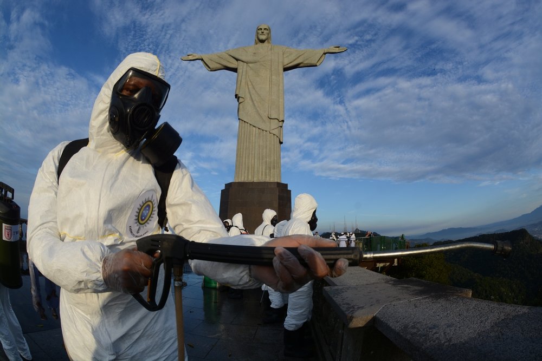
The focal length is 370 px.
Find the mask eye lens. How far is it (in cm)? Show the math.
Location: (142, 82)
Edges: (120, 79), (167, 94)
Size in the image = √((167 − 120)² + (94 − 79)²) = 49 px
True size ≈ 13.3 cm
Depth = focal length × true size / size in the image = 370 × 13.3 / 49 = 100.4 cm
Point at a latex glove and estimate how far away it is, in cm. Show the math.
Location: (292, 267)
Edges: (252, 273), (347, 261)
Size in the image = √((347 − 252)² + (273 − 261)²) = 96 px
True size ≈ 17.7 cm
Depth = focal length × true size / size in the image = 370 × 17.7 / 96 = 68.2 cm
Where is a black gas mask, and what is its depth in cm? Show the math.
Location: (142, 116)
Edges: (127, 71), (160, 165)
Size in the image = √((160 − 127)² + (165 − 71)²) = 100 px
True size ≈ 27.1 cm
Depth = focal length × true size / size in the image = 370 × 27.1 / 100 = 100.3 cm
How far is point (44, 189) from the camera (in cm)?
97.6
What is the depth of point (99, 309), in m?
0.961
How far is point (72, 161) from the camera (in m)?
0.992
